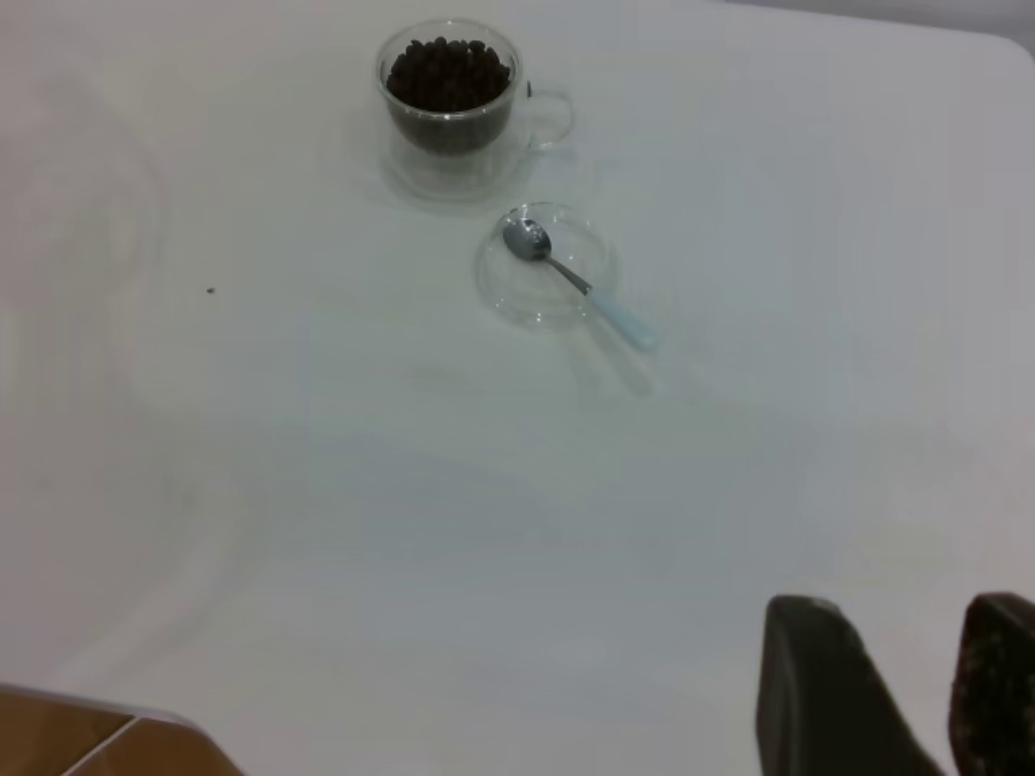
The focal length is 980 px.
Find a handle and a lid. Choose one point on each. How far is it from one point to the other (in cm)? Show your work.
Handle: at (626, 324), depth ≈ 57.0 cm
Lid: at (526, 291), depth ≈ 58.1 cm
Difference across the image ≈ 6.1 cm
Depth difference = 58.1 - 57.0 = 1.1 cm
Distance = sqrt(difference across the image^2 + depth difference^2) = sqrt(6.1^2 + 1.1^2) = 6.2 cm
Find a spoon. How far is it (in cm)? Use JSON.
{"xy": [526, 238], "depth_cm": 59.9}
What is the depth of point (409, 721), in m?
0.45
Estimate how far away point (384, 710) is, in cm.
45.4
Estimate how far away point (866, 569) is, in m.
0.49
